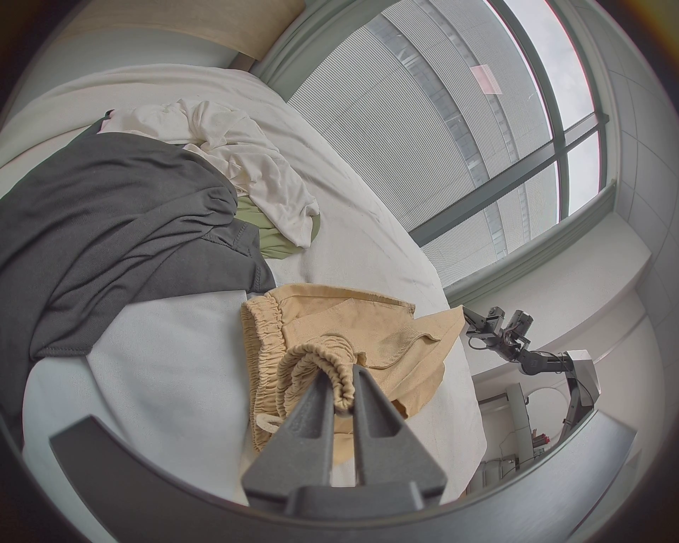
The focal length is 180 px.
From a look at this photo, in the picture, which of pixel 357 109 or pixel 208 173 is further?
pixel 357 109

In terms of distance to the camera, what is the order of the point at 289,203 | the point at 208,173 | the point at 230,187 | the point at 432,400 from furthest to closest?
the point at 432,400 → the point at 289,203 → the point at 230,187 → the point at 208,173

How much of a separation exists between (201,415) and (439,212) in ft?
5.39

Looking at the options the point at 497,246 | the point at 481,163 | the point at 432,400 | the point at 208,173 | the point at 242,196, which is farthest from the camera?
the point at 497,246

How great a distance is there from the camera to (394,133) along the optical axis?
94.4cm

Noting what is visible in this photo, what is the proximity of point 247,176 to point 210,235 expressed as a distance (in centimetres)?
12.3

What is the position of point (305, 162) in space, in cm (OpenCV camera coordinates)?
(-9.2, -29.8, 45.0)

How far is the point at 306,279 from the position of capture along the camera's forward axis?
26.1 centimetres

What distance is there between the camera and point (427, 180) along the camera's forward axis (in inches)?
45.39

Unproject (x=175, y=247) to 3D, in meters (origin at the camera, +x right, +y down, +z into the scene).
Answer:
(-0.123, -0.019, 0.109)

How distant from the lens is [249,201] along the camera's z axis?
0.728 ft

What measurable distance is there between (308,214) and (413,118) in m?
1.13

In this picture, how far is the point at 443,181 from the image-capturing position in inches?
45.15

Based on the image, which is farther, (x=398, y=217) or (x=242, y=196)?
(x=398, y=217)

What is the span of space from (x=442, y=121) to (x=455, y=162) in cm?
30.1

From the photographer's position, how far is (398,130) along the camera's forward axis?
0.93 m

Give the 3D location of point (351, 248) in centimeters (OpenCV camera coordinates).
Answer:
(2.8, -5.3, 41.3)

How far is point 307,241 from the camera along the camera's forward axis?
11.43 inches

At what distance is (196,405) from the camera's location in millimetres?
87

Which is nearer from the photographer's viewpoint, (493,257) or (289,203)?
(289,203)

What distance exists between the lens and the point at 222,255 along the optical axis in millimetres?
147

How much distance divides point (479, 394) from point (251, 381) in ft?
8.88

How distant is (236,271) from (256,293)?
31 millimetres
